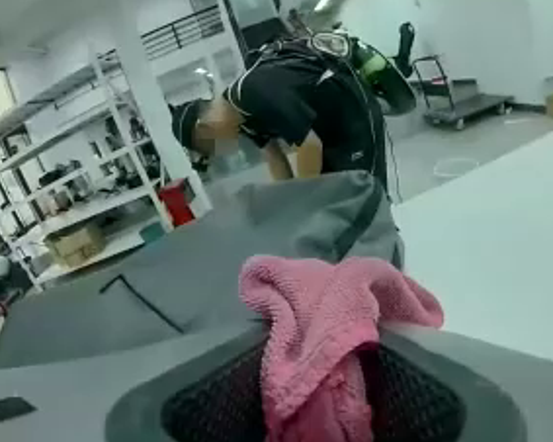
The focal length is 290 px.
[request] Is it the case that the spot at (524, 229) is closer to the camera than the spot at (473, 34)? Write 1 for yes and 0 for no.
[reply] 1
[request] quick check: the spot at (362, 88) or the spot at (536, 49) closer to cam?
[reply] spot at (362, 88)
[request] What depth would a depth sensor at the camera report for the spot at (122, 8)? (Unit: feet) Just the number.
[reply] 8
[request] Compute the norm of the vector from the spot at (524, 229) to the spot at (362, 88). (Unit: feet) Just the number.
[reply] 3
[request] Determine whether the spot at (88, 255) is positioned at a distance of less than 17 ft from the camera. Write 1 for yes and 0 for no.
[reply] 1
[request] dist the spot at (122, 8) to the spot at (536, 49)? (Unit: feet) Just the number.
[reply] 14
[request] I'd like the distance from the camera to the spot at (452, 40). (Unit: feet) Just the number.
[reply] 10
